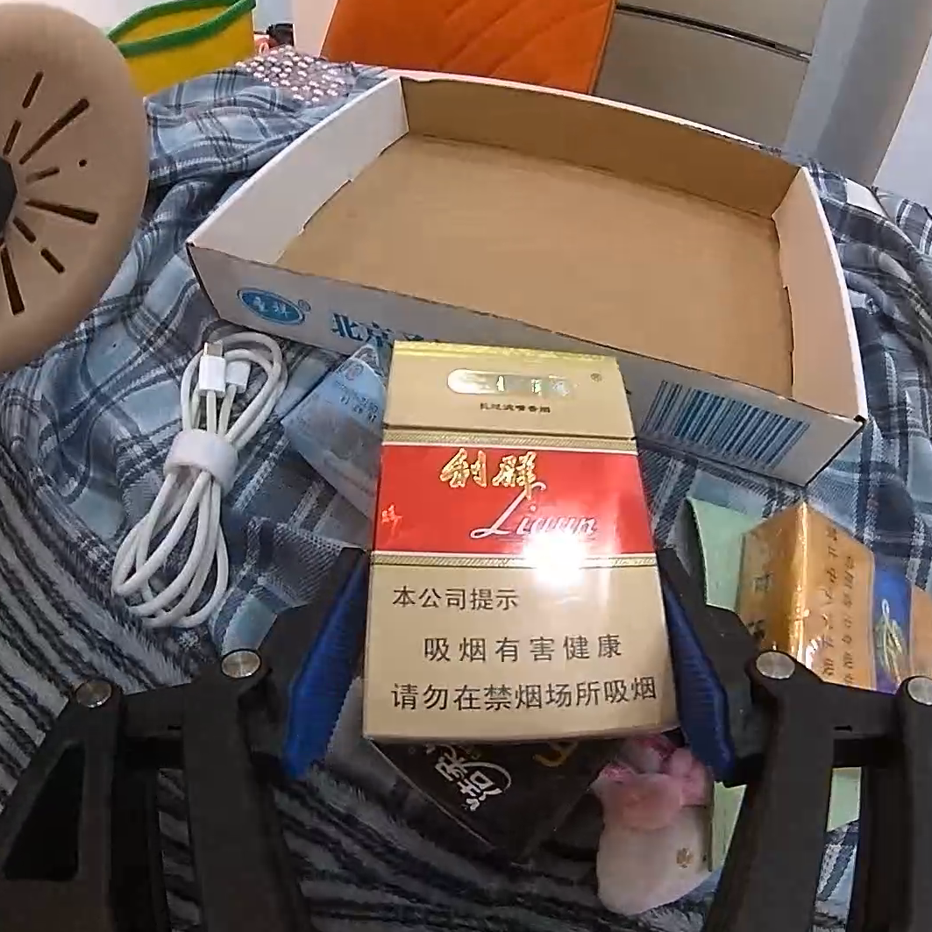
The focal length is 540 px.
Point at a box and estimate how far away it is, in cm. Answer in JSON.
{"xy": [515, 604], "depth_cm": 9.2}
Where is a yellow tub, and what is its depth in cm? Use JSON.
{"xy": [169, 43], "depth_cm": 27.2}
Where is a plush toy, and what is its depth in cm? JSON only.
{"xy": [651, 857], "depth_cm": 8.3}
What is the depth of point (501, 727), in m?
0.079
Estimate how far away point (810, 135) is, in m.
1.244
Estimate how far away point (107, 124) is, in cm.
7.6
